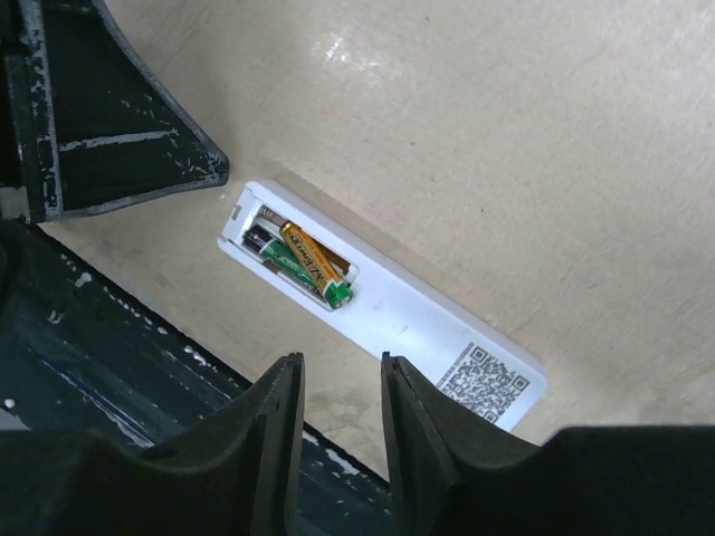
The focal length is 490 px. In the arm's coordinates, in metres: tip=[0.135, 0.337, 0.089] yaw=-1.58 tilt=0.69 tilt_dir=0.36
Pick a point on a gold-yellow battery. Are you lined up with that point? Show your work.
Gold-yellow battery: pixel (332, 285)
Going straight down, the gripper lands at: (382, 315)
Error right in the picture ≈ -0.020 m
Error up in the picture ≈ 0.013 m
Picture right, in the arm's axes = (cos(yaw), sin(yaw)) = (cos(-1.58), sin(-1.58)) = (-0.009, -1.000)
Picture up, in the arm's axes = (-sin(yaw), cos(yaw)) = (1.000, -0.009)
Move = error right × picture right + error up × picture up = -0.020 × (-0.009, -1.000) + 0.013 × (1.000, -0.009) = (0.013, 0.020) m
Goal = tip + move = (0.135, 0.337) + (0.013, 0.020) = (0.148, 0.357) m
Distance to move = √(0.013² + 0.020²) = 0.024 m
Lined up (within 0.02 m)? 0.024 ≥ 0.02, so no
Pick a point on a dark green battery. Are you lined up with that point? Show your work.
Dark green battery: pixel (259, 240)
Going straight down, the gripper lands at: (382, 315)
Error right in the picture ≈ -0.055 m
Error up in the picture ≈ 0.029 m
Picture right, in the arm's axes = (cos(yaw), sin(yaw)) = (cos(-1.58), sin(-1.58)) = (-0.009, -1.000)
Picture up, in the arm's axes = (-sin(yaw), cos(yaw)) = (1.000, -0.009)
Move = error right × picture right + error up × picture up = -0.055 × (-0.009, -1.000) + 0.029 × (1.000, -0.009) = (0.029, 0.055) m
Goal = tip + move = (0.135, 0.337) + (0.029, 0.055) = (0.164, 0.392) m
Distance to move = √(0.029² + 0.055²) = 0.062 m
Lined up (within 0.02 m)? 0.062 ≥ 0.02, so no
